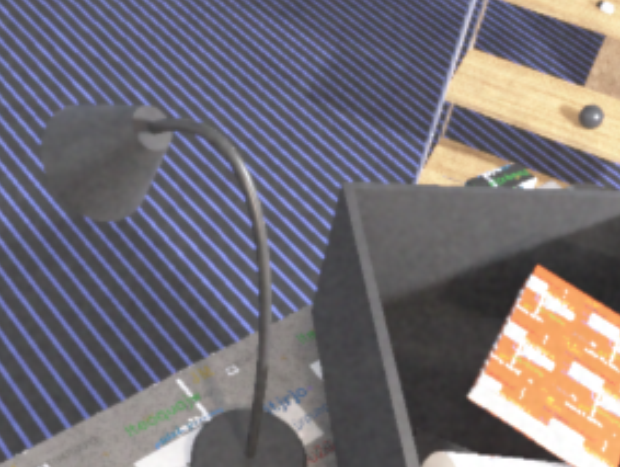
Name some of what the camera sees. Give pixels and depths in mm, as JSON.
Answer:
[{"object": "book", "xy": [566, 373], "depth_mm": 925}]

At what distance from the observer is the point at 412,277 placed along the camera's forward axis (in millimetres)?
1153

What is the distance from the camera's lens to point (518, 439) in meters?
1.09

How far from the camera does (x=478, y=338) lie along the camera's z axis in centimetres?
119.9

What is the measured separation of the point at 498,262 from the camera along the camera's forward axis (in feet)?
3.78

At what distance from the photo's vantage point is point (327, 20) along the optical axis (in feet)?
9.49

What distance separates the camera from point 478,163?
2464mm

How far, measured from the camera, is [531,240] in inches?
44.61
